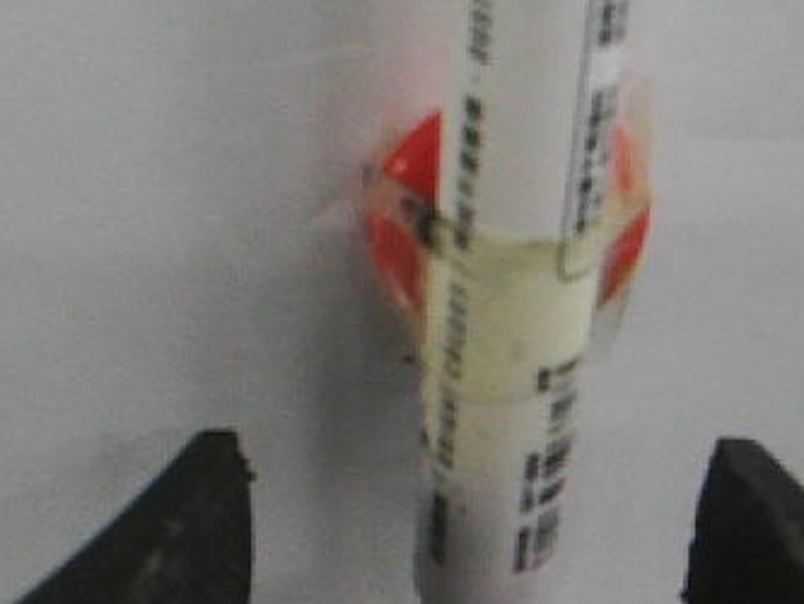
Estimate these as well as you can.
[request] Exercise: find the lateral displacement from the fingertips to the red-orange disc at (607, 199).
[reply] 1.2cm to the right
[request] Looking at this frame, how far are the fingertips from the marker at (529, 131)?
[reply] ~4.2cm
